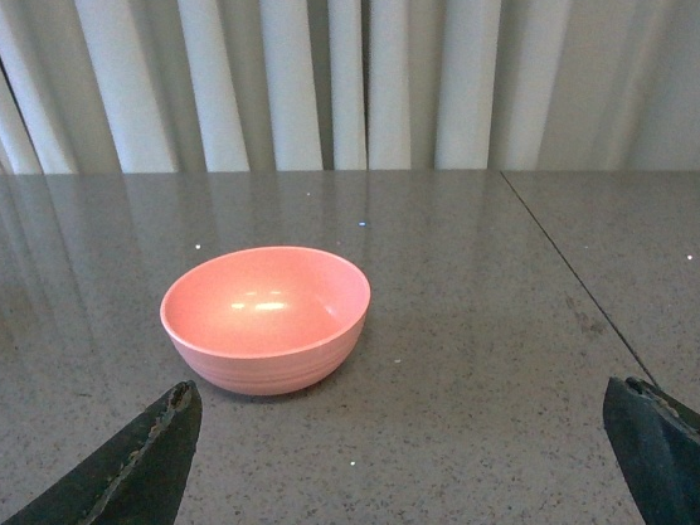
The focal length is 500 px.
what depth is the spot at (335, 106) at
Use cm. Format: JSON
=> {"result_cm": 68.5}
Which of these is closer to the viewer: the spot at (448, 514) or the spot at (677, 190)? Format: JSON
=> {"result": "spot at (448, 514)"}
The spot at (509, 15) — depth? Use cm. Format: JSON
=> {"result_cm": 64.9}
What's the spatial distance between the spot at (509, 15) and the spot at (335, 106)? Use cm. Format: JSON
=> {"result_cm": 25.0}
